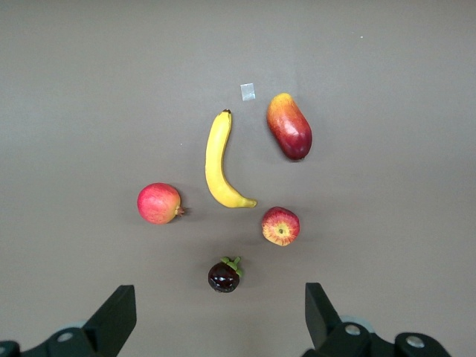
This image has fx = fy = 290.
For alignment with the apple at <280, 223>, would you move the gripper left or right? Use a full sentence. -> To reach the apple at <280, 223>, the hand has to go right.
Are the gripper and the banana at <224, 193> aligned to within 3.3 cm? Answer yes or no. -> Yes.
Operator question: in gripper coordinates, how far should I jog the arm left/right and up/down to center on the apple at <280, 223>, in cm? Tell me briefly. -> It's 8.0 cm to the right and 4.2 cm down.
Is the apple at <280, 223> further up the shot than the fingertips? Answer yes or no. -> Yes.
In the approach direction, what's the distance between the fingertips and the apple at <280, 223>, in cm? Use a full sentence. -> Only counting the approach direction, the apple at <280, 223> is forward of the fingertip plane by 34.6 cm.
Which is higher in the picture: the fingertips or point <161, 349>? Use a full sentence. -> In the picture, the fingertips appear higher than point <161, 349>.
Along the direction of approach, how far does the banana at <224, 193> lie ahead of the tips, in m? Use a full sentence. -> Measured along the approach axis, the fingertips are short of the banana at <224, 193> by 0.374 m.
